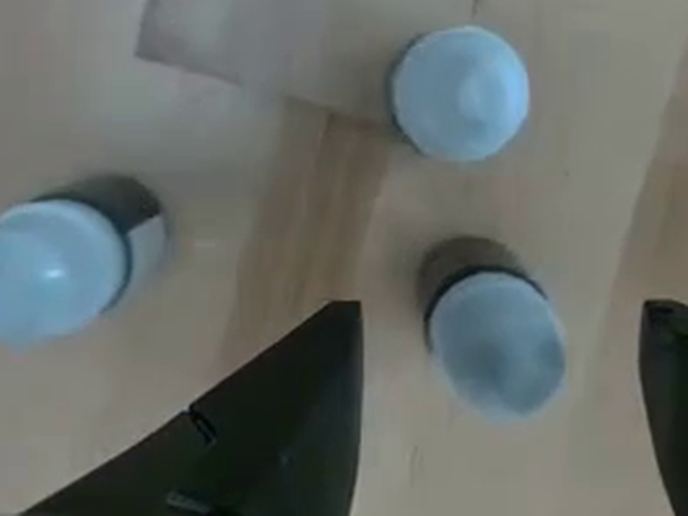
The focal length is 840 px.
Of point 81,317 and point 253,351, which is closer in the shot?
point 81,317

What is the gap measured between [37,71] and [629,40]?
9.7 centimetres

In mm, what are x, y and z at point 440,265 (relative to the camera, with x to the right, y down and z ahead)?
(17, 1, 144)

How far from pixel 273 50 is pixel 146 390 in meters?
0.061

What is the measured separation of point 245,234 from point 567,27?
6.4cm

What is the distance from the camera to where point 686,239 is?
0.143 meters

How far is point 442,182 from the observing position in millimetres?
142

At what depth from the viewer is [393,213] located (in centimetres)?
14.3

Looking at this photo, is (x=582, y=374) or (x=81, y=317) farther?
(x=582, y=374)

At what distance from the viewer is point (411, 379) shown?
5.85 inches

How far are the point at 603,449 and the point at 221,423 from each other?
0.098 meters

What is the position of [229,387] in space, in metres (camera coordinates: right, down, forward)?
(-0.010, 0.012, 0.082)

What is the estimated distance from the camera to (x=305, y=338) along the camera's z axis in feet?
0.308

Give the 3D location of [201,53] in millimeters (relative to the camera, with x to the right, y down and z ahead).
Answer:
(-23, -33, 138)

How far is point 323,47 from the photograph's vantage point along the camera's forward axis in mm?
138

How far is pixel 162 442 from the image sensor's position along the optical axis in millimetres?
71

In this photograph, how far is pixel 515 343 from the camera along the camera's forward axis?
108 millimetres

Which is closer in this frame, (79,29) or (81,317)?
(81,317)

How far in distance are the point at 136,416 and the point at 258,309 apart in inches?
1.10

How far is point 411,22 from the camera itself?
0.448 feet

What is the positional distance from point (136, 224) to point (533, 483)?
0.083m
